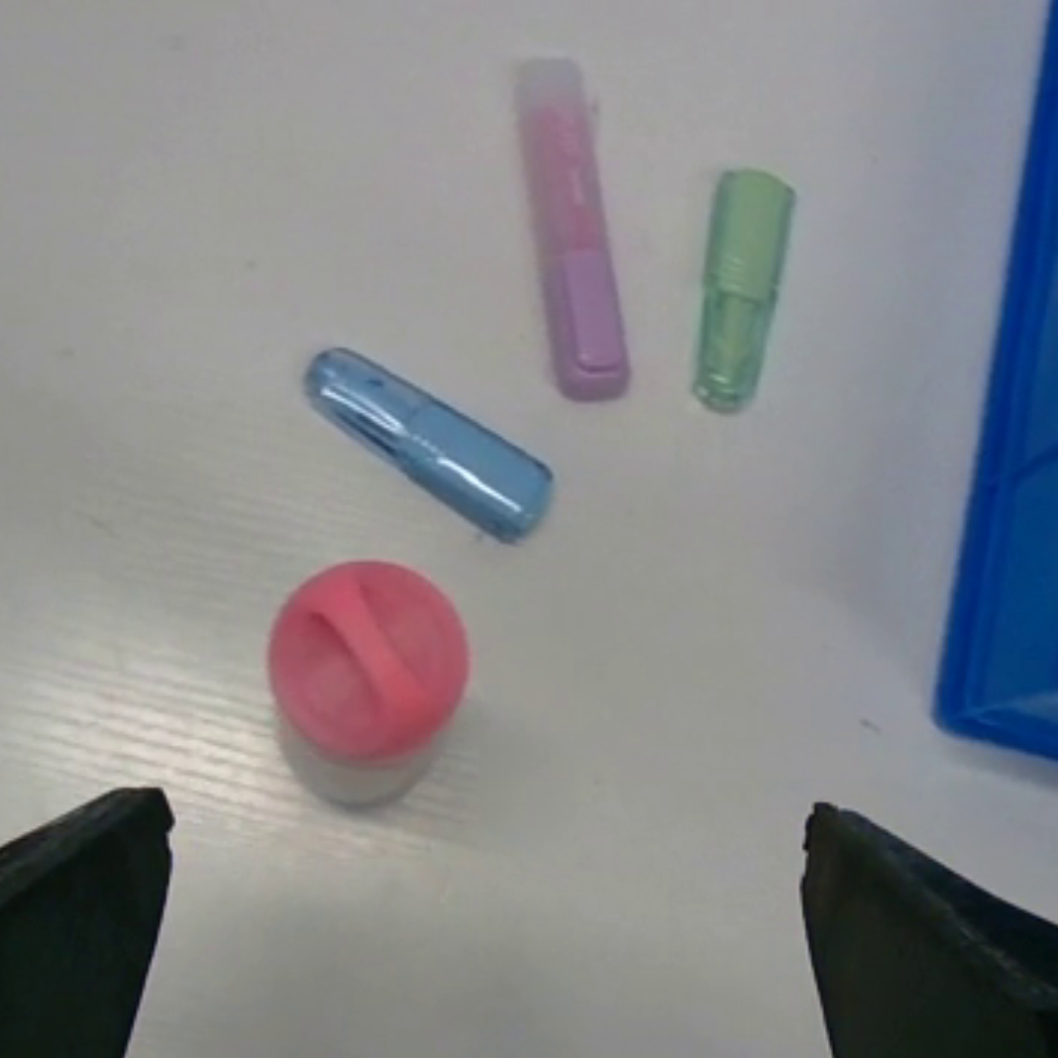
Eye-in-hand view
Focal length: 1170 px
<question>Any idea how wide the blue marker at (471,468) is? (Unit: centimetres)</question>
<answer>2.4 centimetres</answer>
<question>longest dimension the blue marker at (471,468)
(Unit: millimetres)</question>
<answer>86 millimetres</answer>
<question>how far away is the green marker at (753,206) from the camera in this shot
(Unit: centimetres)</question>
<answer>39.6 centimetres</answer>
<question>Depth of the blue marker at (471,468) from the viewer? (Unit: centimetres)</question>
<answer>36.2 centimetres</answer>
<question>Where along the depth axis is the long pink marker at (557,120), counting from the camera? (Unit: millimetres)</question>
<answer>392 millimetres</answer>
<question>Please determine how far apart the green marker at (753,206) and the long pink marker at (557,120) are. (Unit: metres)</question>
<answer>0.073 metres</answer>
